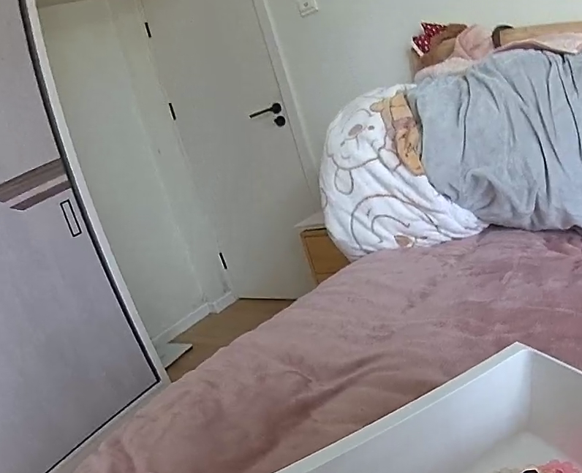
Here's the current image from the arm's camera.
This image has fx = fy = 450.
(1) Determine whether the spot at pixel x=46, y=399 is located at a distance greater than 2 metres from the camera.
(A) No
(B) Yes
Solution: A
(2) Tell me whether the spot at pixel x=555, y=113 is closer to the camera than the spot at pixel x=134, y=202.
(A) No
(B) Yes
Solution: B
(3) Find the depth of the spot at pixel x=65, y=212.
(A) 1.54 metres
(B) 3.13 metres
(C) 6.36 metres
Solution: A
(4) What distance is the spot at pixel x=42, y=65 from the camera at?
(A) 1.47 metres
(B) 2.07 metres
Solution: A
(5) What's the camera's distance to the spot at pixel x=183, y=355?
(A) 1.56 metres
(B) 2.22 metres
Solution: B
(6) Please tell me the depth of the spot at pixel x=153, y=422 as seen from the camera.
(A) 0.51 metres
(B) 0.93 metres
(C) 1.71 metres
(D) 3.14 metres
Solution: A
